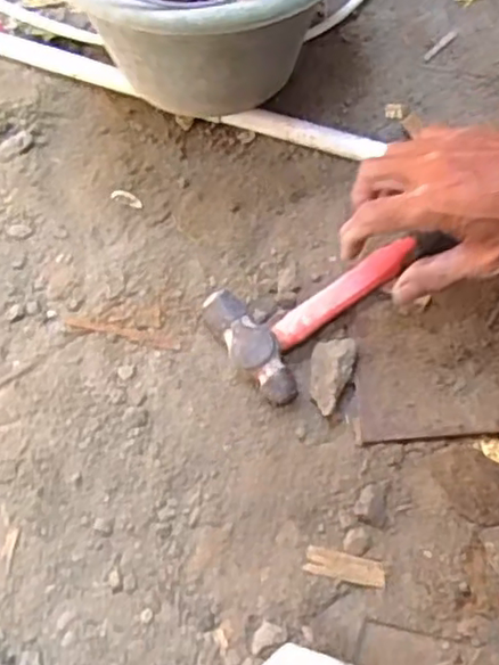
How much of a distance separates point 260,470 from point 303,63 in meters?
0.360

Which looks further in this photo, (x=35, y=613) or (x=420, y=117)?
(x=420, y=117)

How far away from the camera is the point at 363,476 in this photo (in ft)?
1.765

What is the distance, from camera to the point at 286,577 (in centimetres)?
51.8

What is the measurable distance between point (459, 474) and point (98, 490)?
257mm

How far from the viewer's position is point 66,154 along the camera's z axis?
64.1 centimetres

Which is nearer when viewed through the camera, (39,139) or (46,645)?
(46,645)

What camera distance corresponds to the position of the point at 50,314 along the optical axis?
60.3 centimetres

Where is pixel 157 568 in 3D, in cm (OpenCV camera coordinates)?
(-6.0, 15.8, 52.8)

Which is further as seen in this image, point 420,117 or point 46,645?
point 420,117

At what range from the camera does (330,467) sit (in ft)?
1.775

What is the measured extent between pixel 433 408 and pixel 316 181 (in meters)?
0.220

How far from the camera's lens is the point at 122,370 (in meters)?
0.580

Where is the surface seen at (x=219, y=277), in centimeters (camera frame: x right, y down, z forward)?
(-2.2, -4.8, 59.8)

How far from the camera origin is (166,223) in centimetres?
61.7

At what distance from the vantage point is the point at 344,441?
549 mm

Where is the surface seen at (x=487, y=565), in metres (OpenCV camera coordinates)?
(0.164, 0.156, 0.506)

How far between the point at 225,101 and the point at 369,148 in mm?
129

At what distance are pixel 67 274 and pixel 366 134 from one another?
278mm

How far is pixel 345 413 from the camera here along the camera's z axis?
1.820 feet

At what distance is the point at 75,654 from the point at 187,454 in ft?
0.462
